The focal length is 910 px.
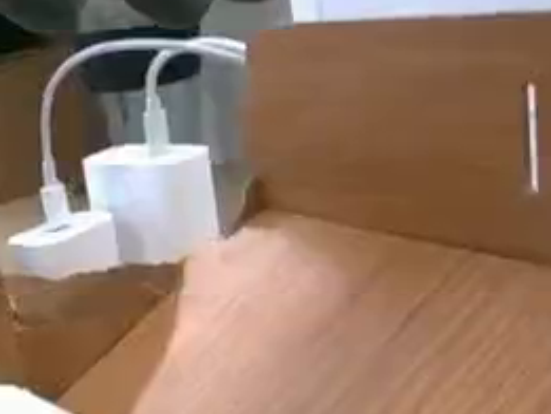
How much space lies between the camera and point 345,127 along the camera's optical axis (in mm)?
253

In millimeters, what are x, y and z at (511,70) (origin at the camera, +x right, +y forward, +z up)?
(49, 212, 29)

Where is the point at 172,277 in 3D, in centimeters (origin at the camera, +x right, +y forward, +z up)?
(-3.1, 26.7, -2.1)

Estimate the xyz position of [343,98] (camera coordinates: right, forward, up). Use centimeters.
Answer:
(1.6, 25.1, 2.8)

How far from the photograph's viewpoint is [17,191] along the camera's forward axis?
0.675 m

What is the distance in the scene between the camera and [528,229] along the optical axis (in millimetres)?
222

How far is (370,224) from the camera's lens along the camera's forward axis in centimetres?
25.6

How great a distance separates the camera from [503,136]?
0.716 feet

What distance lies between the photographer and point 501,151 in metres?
0.220

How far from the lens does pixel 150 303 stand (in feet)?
0.860

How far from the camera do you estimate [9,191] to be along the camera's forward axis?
67.3 centimetres

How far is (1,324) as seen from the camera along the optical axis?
0.228 m
